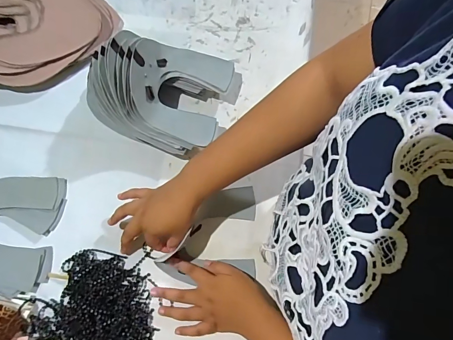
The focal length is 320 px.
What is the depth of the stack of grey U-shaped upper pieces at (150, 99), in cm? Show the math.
Opposite edges: (91, 60), (234, 102)
Real span ≈ 22.2 cm
Span in the image = √((234 - 91)² + (102 - 60)²) = 149 px
Depth = focal length × real span / span in the image = 320 × 22.2 / 149 = 47.7 cm
